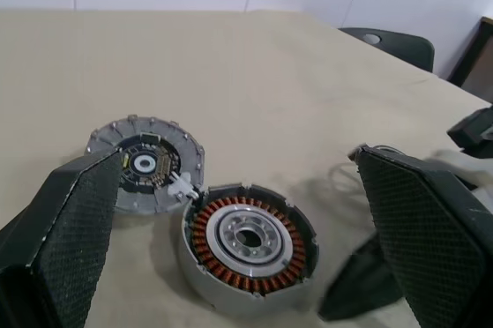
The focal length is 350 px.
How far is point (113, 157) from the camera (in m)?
0.098
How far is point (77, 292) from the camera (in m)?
0.070
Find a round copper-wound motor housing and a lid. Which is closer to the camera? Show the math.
Round copper-wound motor housing: at (249, 249), depth ≈ 19.3 cm
Lid: at (162, 156), depth ≈ 22.9 cm
Comparison: 19.3 < 22.9
Answer: round copper-wound motor housing
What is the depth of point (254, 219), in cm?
20.8
